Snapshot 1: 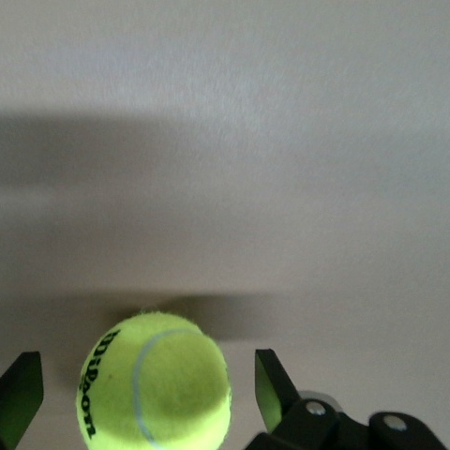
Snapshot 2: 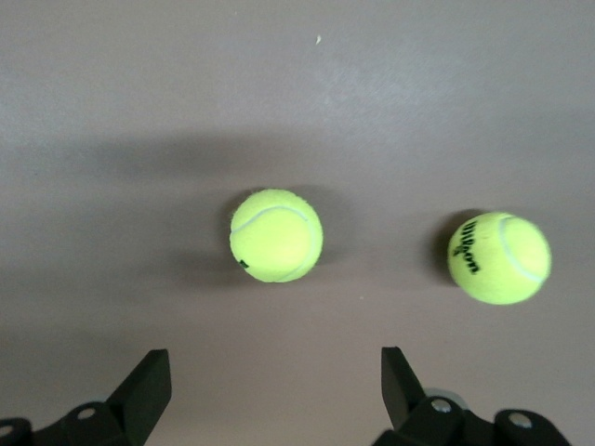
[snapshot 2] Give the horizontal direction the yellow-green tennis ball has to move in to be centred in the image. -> left
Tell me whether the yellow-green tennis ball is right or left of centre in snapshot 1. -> left
